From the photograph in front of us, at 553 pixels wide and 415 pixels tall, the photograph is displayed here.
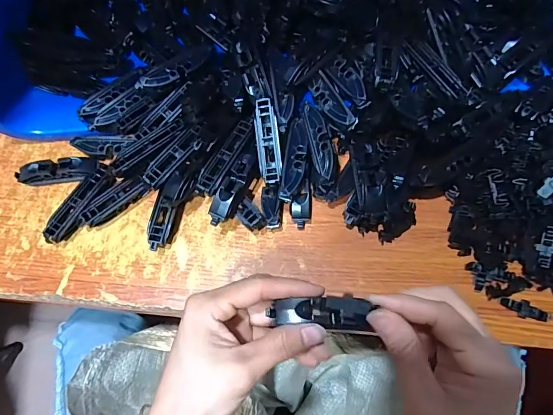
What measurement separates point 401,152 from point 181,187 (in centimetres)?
18.9

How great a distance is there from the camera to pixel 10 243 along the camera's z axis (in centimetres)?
33.3

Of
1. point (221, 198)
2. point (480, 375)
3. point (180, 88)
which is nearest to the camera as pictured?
point (480, 375)

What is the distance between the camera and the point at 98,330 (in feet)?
1.592

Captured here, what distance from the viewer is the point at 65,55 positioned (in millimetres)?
371

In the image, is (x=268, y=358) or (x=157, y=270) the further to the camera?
(x=157, y=270)

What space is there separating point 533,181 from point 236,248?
0.834 ft

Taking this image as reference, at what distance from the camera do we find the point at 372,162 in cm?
32.2

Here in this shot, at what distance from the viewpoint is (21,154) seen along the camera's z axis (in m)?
0.369

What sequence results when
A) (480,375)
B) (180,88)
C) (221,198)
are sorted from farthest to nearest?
1. (180,88)
2. (221,198)
3. (480,375)

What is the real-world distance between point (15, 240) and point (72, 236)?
0.171 ft

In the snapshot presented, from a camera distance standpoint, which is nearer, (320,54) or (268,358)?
(268,358)

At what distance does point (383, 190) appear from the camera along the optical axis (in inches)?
12.29

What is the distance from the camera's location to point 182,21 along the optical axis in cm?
39.5

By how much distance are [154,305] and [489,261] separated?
28.0 centimetres

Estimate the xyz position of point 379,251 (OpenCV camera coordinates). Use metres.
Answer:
(0.089, 0.037, 0.330)

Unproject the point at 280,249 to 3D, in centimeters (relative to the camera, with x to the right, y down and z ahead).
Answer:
(0.3, 3.7, 33.0)

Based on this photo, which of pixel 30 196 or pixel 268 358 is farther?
pixel 30 196

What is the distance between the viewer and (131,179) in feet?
1.115

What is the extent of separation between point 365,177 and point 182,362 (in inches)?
7.78

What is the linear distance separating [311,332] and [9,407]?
0.982m

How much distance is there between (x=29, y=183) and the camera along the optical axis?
34.8cm

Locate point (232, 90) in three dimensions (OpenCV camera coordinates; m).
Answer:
(-0.040, -0.108, 0.341)
